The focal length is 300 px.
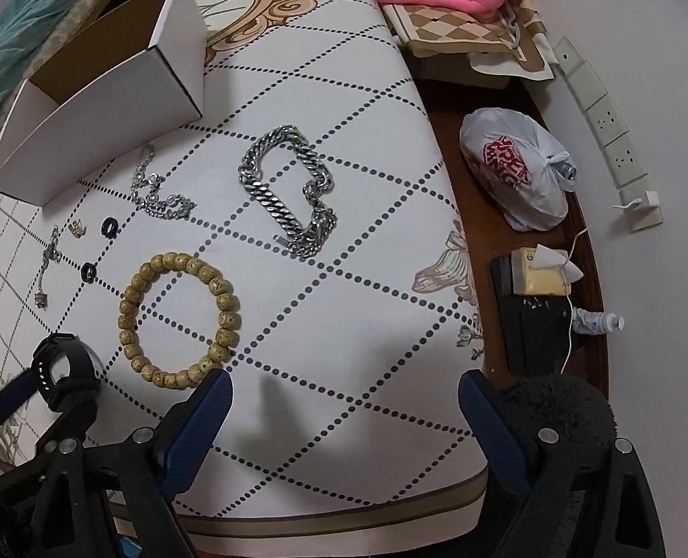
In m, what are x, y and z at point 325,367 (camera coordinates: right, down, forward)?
(-0.009, 0.043, 0.143)

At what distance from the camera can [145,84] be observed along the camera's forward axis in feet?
0.370

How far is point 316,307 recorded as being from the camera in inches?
5.75

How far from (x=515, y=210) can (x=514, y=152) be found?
5.87 inches

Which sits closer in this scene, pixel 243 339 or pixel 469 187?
pixel 243 339

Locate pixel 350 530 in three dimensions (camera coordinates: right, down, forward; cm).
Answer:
(0.4, 14.7, 13.1)

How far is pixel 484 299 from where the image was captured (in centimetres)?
58.8

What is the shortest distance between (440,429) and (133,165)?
0.250 metres

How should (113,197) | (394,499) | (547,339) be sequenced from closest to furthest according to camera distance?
(394,499) → (113,197) → (547,339)

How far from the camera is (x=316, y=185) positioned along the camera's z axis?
152mm

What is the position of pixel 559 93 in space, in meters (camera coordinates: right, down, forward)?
(0.498, -0.437, 0.461)

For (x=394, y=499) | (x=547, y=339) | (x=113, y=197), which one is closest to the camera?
(x=394, y=499)

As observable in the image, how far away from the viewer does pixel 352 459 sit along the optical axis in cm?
13.6

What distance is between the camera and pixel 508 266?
0.567 meters

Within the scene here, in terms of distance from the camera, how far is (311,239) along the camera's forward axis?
0.490 ft

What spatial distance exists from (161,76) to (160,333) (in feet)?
0.473

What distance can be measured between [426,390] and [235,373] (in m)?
0.097

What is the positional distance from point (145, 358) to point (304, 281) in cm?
10.5

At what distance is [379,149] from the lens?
0.157 meters

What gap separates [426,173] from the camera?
15.5 cm

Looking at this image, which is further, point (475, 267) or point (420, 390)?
point (475, 267)

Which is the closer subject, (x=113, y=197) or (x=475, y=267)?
(x=113, y=197)

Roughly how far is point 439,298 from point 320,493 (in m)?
0.124
